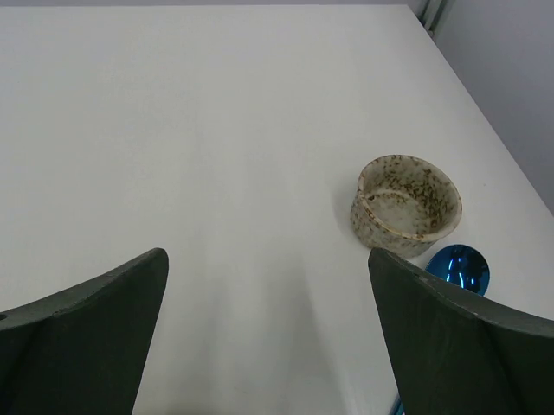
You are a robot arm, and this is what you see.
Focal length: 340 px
Depth of the cup at column 408, row 206 from the viewer? Roughly is fine. -> 27cm.
Using depth, how far is pixel column 273, row 163 from the spoon at column 460, row 267? Roughly is fine. -> 16cm.
how far pixel column 494, row 240 from the cup at column 408, row 206
Roughly is fine. -> 7cm.
Give me the depth of the spoon at column 460, row 267. Roughly is fine. -> 23cm.
Between pixel column 15, row 340 and pixel column 273, row 163, which is at greater depth? -> Pixel column 273, row 163.
From this vantage point, how far off is pixel column 494, row 240? Roughly is fine. -> 26cm.
Tell me the distance between pixel column 372, row 360 and pixel column 402, row 338. Roughly is fine. -> 11cm.
